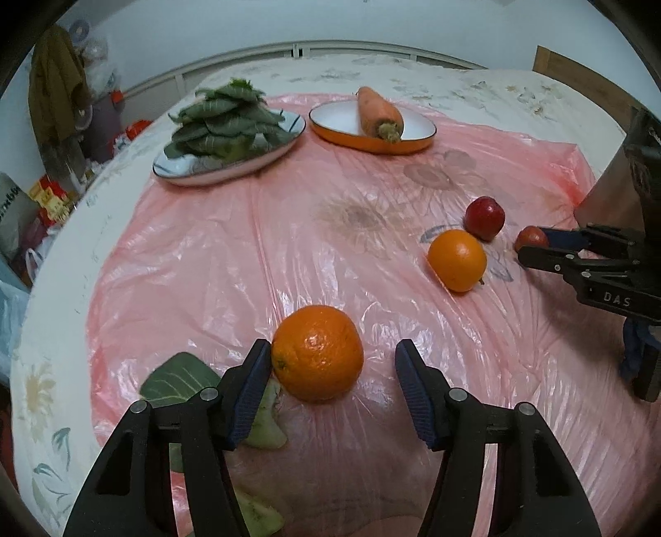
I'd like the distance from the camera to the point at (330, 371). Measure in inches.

4 inches

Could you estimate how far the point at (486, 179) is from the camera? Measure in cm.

23 centimeters

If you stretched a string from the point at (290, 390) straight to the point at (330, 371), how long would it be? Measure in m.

0.02 meters

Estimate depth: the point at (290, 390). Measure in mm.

107 millimeters

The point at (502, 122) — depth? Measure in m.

0.41 meters

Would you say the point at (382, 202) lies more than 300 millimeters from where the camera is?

no

